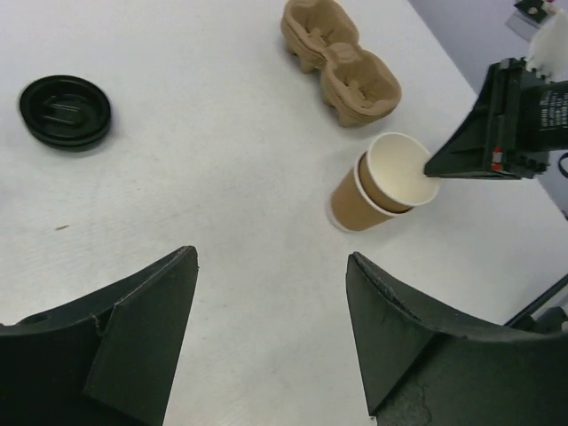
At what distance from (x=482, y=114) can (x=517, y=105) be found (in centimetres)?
4.2

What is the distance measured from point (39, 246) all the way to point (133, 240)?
0.091 meters

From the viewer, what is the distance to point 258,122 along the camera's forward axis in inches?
19.26

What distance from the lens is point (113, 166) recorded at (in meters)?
0.408

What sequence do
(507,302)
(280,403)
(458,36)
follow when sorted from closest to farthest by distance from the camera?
(280,403)
(507,302)
(458,36)

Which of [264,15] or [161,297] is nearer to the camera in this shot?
[161,297]

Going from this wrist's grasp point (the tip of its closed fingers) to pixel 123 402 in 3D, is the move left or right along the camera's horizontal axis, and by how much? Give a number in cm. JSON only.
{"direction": "left", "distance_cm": 3.4}

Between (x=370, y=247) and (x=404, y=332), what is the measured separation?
0.399 m

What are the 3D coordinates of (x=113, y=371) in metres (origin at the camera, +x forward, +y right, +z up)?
(0.079, -0.039, -0.035)

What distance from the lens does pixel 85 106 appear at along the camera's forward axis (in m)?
0.404

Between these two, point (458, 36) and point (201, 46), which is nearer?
point (201, 46)

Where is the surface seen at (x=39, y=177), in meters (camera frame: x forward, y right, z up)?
(0.381, -0.268, 0.044)

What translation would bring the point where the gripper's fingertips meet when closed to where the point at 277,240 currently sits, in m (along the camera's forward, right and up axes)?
(0.284, -0.001, -0.011)

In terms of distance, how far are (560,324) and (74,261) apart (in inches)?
25.35

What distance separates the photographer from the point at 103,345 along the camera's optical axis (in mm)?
75

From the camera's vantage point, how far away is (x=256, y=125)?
48.5 centimetres

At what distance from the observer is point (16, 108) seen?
40.0cm

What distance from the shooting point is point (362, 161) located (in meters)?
0.373

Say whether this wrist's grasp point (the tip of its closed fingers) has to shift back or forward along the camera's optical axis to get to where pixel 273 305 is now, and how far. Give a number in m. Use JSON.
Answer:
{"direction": "forward", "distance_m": 0.254}

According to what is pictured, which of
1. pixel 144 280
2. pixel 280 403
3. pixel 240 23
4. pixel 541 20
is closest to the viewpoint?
pixel 144 280

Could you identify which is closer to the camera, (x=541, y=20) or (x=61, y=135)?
(x=541, y=20)

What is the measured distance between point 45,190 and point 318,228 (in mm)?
318

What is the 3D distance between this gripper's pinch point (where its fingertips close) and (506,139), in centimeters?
25.6

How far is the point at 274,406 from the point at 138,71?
1.465ft

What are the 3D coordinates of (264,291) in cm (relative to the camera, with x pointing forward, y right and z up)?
(40.6, -2.0, -8.6)

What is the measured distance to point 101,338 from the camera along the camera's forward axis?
74 mm

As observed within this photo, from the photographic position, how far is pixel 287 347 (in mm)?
391
